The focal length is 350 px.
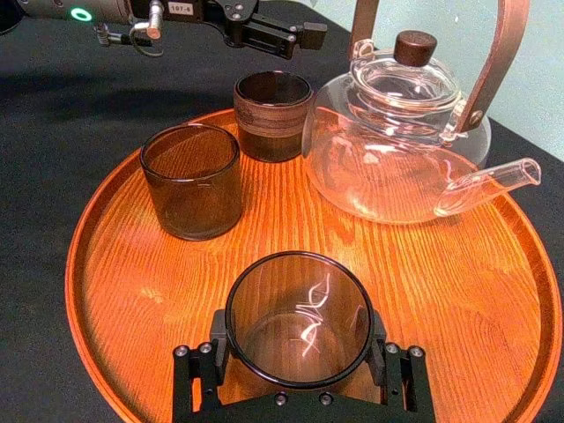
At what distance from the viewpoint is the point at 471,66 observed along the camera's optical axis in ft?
1.403

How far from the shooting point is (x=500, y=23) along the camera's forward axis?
174mm

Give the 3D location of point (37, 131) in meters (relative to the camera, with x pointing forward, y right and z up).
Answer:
(0.352, -0.252, 0.087)

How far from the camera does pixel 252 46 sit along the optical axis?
273 millimetres

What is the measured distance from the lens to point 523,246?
10.21 inches

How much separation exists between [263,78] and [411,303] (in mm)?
241

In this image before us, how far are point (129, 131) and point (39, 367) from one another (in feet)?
0.795

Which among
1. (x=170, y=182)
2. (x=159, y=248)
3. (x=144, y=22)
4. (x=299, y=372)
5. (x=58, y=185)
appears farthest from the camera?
(x=58, y=185)

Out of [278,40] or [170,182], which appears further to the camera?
[278,40]

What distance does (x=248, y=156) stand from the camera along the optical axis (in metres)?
0.331

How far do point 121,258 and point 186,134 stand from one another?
0.330ft

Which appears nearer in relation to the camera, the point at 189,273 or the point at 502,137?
the point at 189,273

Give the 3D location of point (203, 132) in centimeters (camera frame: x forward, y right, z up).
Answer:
(26.0, -6.1, 6.3)

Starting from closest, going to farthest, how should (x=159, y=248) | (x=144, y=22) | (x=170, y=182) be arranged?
(x=170, y=182) < (x=159, y=248) < (x=144, y=22)

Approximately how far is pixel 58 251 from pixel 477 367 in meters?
0.283

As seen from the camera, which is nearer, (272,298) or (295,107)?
(272,298)

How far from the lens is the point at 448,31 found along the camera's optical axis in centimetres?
44.4

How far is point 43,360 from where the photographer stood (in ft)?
0.631

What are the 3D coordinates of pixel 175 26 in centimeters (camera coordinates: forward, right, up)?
(59.1, -18.6, 32.7)

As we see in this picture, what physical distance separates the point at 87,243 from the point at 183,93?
0.247 metres

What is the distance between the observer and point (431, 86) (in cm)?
23.4

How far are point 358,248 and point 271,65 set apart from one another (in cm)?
34.3

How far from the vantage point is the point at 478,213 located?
11.29 inches
